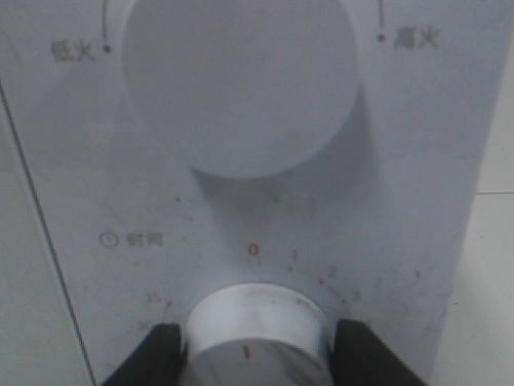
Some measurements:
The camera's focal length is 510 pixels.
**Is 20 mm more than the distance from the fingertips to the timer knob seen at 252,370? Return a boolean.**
true

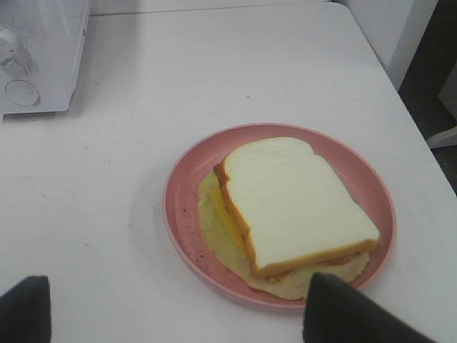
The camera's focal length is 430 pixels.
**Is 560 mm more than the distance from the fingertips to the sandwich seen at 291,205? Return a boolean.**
true

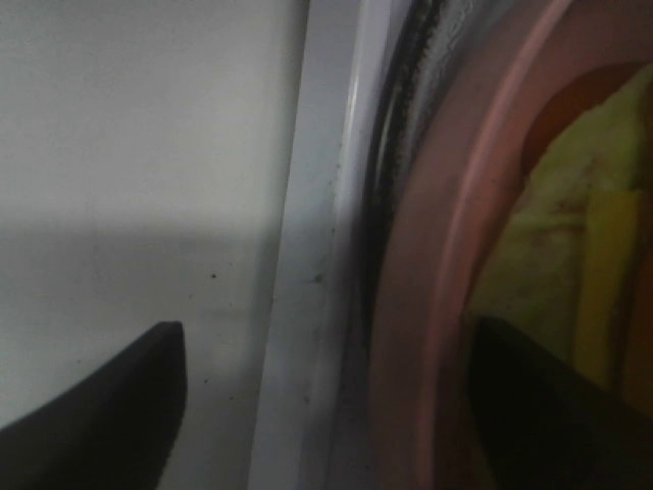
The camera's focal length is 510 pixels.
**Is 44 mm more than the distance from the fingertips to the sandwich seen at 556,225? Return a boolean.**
false

